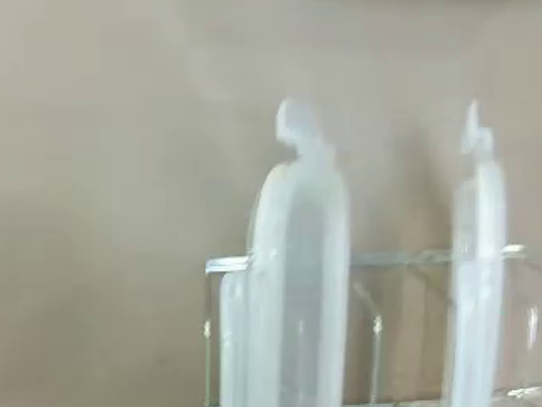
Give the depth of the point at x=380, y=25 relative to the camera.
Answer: 34.2 centimetres
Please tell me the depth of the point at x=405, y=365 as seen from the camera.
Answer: 34.5 centimetres
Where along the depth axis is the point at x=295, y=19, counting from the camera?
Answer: 33.8 centimetres
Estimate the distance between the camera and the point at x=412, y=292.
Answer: 34.5 centimetres
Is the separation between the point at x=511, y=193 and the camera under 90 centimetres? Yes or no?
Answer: Yes
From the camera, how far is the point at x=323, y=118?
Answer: 34.0 centimetres
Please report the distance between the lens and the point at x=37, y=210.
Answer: 32.7 centimetres
